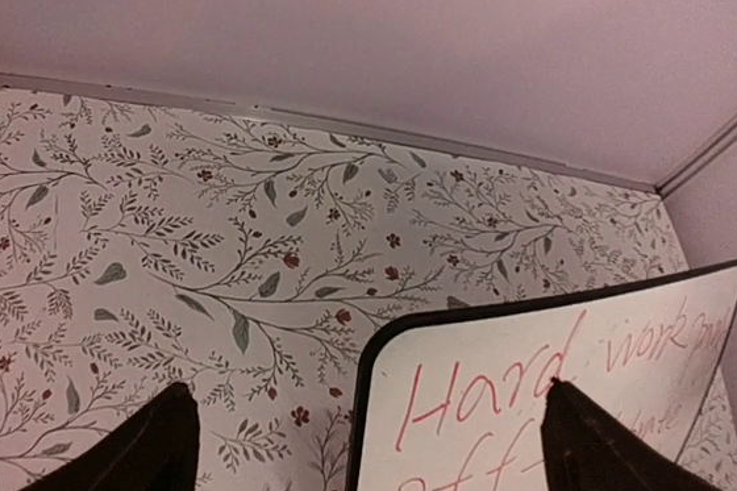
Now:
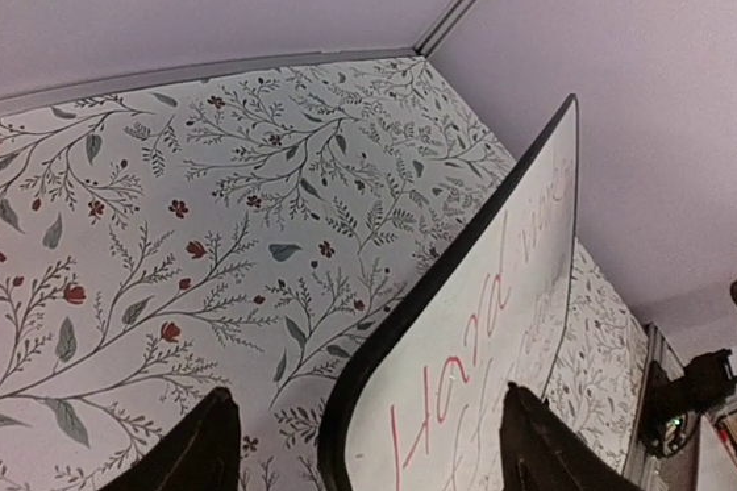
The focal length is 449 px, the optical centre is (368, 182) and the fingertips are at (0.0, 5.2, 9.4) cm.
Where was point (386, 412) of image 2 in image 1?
[413, 365]
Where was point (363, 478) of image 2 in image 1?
[380, 394]
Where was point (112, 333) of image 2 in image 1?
[303, 296]
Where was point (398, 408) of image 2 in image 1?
[424, 372]
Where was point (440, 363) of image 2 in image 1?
[472, 372]
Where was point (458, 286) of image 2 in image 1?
[513, 328]
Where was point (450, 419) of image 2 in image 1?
[469, 428]
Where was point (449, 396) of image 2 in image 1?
[474, 407]
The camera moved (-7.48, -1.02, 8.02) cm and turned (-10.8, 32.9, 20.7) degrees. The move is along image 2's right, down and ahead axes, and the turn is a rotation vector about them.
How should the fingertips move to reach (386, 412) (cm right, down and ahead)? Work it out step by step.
Match in image 1: (413, 365)
Lens distortion: noticeable, but triangulation still works here
Corrected for the turn = (413, 365) rotated by (10.8, -32.9, -20.7) degrees = (200, 302)
Shift in x = 200 - 386 = -186 px
Pixels from centre = 200 - 368 = -168 px
Depth = (focal length × move right - pixels from centre × move ahead) / shift = (449 × (-7.48) - (-168) × 8.02) / (-186) = (-3358.52 - (-1347.36)) / (-186) = -2011.16 / (-186) = 10.8 cm
Right of the camera ≈ 0.5 cm
Down from the camera ≈ 6.1 cm
Offset = (right, down, depth) - fingertips = (0.5, 6.1, 10.8) - (0.0, 5.2, 9.4) = (0.5, 0.9, 1.4) cm
Would closing now pinch that exact spot? maybe
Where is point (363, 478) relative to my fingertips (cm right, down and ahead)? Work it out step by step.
Match in image 1: (380, 394)
Lens distortion: noticeable, but triangulation still works here
Corrected for the turn = (380, 394) rotated by (10.8, -32.9, -20.7) degrees = (179, 345)
Shift in x = 179 - 363 = -184 px
Pixels from centre = 179 - 368 = -189 px
Depth = (focal length × move right - pixels from centre × move ahead) / shift = (449 × (-7.48) - (-189) × 8.02) / (-184) = (-3358.52 - (-1515.78)) / (-184) = -1842.74 / (-184) = 10.0 cm
Right of the camera ≈ -0.1 cm
Down from the camera ≈ 7.7 cm
Offset = (right, down, depth) - fingertips = (-0.1, 7.7, 10.0) - (0.0, 5.2, 9.4) = (-0.1, 2.5, 0.6) cm
Would closing now pinch that exact spot? no
